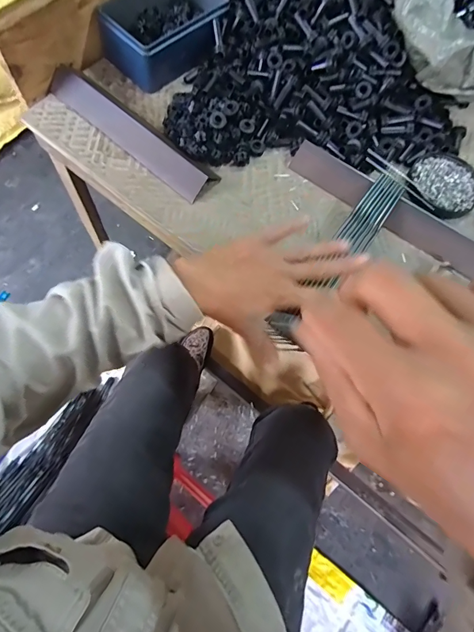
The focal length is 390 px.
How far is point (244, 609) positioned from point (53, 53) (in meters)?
0.686

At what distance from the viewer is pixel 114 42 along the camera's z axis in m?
0.464

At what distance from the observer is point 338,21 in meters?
0.454

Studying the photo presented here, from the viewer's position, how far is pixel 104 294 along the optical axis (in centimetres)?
28.1

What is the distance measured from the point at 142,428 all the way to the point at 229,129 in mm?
410

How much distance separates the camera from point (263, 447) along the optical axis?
0.583 metres

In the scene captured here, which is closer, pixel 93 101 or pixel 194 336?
pixel 93 101

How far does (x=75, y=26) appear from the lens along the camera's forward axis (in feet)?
1.409

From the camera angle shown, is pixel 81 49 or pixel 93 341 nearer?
pixel 93 341

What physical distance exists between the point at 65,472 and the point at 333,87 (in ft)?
1.996

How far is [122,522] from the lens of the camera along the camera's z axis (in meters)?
0.498

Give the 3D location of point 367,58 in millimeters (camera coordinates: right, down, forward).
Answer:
(155, -309, 457)

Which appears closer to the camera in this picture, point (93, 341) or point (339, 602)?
point (93, 341)

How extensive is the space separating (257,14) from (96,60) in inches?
8.70

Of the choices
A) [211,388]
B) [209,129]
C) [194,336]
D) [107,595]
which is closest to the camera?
[107,595]

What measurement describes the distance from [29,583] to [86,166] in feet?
1.292

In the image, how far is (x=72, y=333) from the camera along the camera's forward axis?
0.880 feet

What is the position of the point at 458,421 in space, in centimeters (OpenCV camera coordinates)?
(6.5, 3.1, 12.0)

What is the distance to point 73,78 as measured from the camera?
1.467 ft

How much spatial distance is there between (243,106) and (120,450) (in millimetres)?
474

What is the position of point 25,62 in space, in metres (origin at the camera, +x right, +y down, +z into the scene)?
(-0.243, -0.291, 0.411)

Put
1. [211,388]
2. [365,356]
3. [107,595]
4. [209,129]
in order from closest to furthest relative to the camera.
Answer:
[365,356] < [107,595] < [209,129] < [211,388]

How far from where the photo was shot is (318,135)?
45.6 centimetres
